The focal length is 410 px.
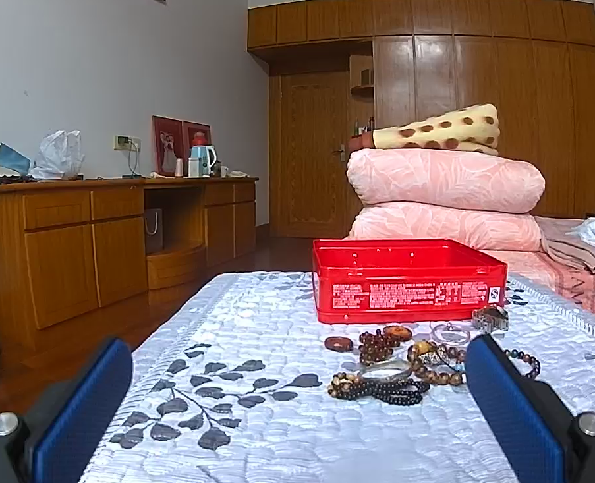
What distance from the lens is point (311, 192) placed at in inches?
177.18

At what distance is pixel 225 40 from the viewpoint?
3.58m

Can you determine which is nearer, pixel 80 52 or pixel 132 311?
pixel 132 311

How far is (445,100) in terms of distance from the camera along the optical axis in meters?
3.43

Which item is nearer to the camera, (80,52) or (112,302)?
(112,302)

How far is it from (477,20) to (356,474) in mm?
4094

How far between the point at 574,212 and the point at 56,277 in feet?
13.03

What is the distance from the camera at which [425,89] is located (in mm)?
3478

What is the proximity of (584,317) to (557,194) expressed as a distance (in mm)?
3439

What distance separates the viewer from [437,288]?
0.47m

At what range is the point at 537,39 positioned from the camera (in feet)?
9.89

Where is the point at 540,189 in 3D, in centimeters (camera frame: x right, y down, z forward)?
(77.2, -15.9, 111.6)

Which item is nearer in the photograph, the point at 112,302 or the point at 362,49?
the point at 112,302

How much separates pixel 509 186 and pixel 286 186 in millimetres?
3585

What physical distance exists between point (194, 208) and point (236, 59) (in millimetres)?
2038

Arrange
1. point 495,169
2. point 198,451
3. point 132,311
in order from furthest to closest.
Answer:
1. point 132,311
2. point 495,169
3. point 198,451

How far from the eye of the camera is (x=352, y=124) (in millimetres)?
4131

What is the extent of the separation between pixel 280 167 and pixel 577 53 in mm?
3486

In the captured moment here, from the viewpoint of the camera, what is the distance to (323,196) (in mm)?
4452

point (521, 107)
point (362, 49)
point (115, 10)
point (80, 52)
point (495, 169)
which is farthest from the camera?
point (362, 49)

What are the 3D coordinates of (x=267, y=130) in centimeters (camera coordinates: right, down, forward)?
(-35.4, -129.5, 460.1)

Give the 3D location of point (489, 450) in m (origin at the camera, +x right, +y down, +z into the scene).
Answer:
(0.125, 0.138, 0.219)

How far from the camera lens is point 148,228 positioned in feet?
7.06
